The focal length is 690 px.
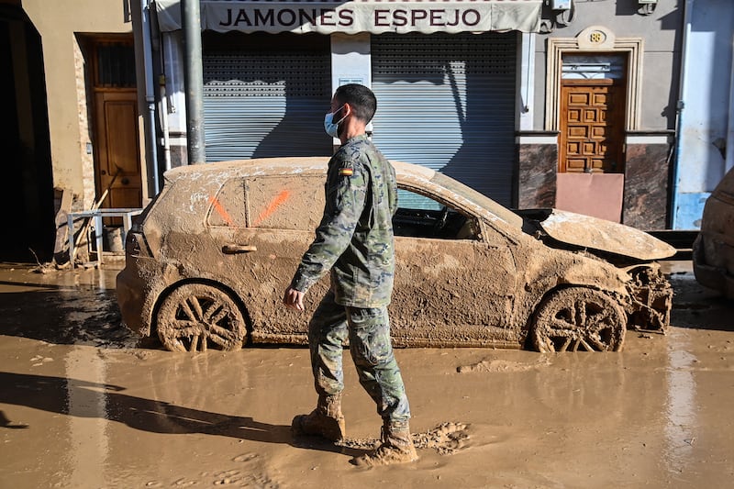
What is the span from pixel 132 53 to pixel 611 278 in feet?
28.5

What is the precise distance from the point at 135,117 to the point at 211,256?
665cm

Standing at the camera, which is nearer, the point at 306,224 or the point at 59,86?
the point at 306,224

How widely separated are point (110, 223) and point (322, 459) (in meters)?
8.45

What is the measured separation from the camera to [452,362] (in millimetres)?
5105

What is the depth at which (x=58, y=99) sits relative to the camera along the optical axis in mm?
10391

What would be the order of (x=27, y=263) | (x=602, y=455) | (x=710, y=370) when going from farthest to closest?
1. (x=27, y=263)
2. (x=710, y=370)
3. (x=602, y=455)

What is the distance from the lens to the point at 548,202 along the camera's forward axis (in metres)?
10.6

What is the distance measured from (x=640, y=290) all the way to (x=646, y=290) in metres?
0.05

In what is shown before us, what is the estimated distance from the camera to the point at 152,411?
14.3 ft

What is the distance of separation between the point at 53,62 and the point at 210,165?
6172 millimetres

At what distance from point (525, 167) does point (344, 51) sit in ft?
10.8

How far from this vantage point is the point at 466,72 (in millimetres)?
10750

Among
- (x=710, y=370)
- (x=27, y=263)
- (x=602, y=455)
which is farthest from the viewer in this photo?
(x=27, y=263)

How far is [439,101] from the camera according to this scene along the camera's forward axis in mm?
10867

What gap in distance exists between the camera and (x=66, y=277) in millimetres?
8656

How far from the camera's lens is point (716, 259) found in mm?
6508

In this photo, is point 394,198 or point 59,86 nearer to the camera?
point 394,198

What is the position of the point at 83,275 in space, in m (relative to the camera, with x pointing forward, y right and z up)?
(8.72, -3.61, -0.40)

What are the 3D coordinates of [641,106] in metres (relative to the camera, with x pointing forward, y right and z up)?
(10.42, 4.18, 2.09)

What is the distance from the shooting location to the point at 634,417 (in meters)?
4.14

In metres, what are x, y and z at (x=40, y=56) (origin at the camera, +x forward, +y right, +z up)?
(12.60, -6.00, 3.46)
